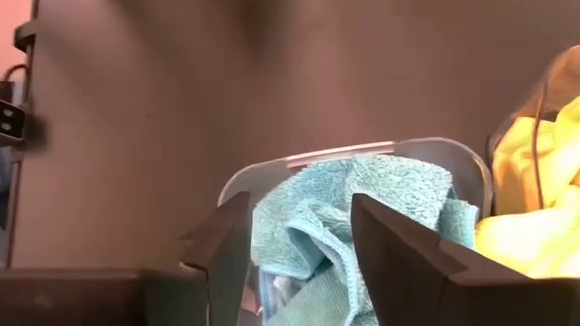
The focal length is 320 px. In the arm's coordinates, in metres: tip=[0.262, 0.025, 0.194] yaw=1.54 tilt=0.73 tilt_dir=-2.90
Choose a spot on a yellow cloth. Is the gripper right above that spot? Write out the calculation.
Yellow cloth: at (536, 241)
Where the gripper would land: (337, 240)
Offset right in the picture ≈ 0.116 m
Offset up in the picture ≈ -0.007 m
Picture right, in the arm's axes = (cos(yaw), sin(yaw)) = (cos(1.54), sin(1.54)) = (0.031, 1.000)
Picture up, in the arm's axes = (-sin(yaw), cos(yaw)) = (-1.000, 0.031)
Move = offset right · picture right + offset up · picture up = 0.116 · (0.031, 1.000) + (-0.007) · (-1.000, 0.031) = (0.011, 0.116) m
Goal = tip + move = (0.262, 0.025) + (0.011, 0.116) = (0.273, 0.141) m
Distance to move = √(0.011² + 0.116²) = 0.117 m
Lined up (within 0.02 m)? 0.117 ≥ 0.02, so no
